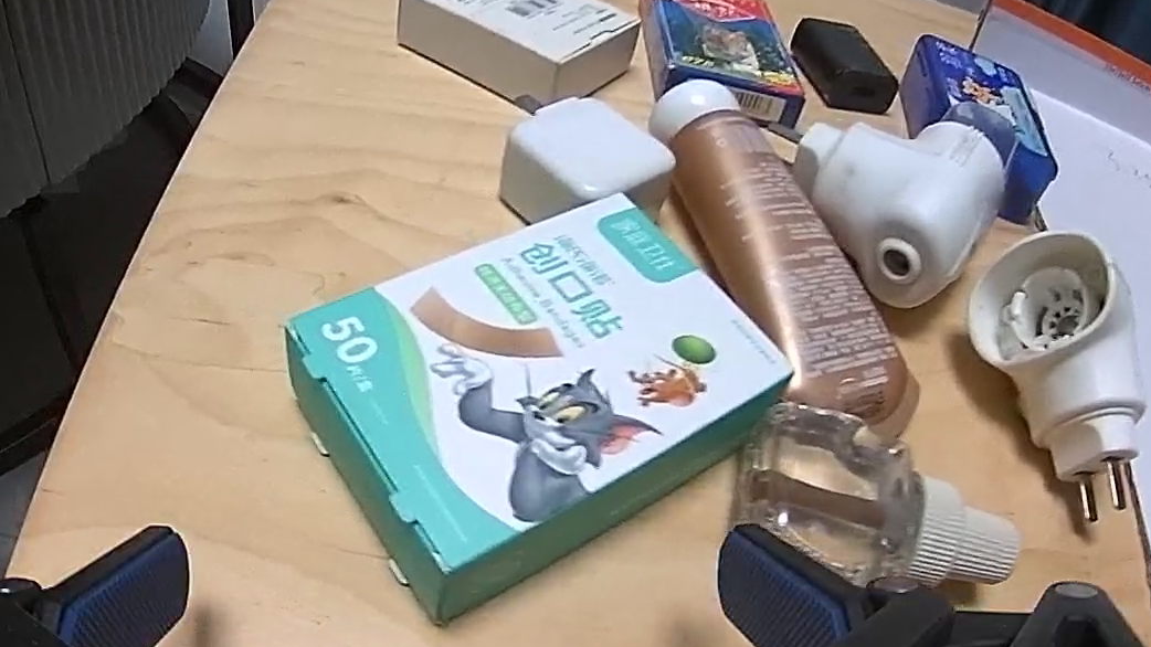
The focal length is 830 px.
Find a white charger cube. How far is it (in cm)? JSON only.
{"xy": [582, 161], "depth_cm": 23.0}
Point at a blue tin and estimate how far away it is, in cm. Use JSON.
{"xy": [1027, 146], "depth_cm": 26.7}
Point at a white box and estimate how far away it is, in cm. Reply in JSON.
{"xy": [516, 23], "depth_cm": 28.1}
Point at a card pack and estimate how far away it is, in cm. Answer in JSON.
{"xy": [720, 45], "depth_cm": 30.5}
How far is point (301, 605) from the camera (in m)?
0.169
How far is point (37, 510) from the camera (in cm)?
17.6
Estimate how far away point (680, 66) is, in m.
0.288
